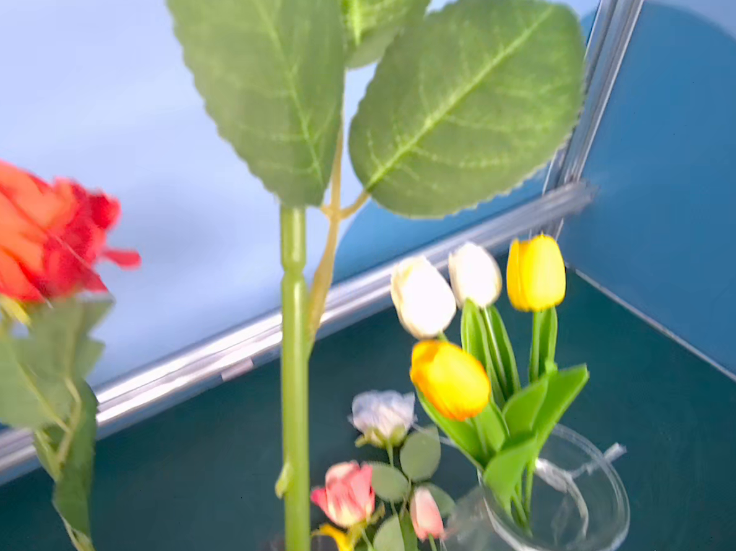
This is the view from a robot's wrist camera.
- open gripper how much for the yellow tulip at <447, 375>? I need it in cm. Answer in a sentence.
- The yellow tulip at <447, 375> is roughly 3.1 centimeters across.
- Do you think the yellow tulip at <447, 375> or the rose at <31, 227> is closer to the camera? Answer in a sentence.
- Of the yellow tulip at <447, 375> and the rose at <31, 227>, the one in front from the camera's view is the rose.
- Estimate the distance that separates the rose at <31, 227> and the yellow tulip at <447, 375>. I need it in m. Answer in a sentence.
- The estimated distance from the yellow tulip at <447, 375> to the rose at <31, 227> is 0.189 meters.
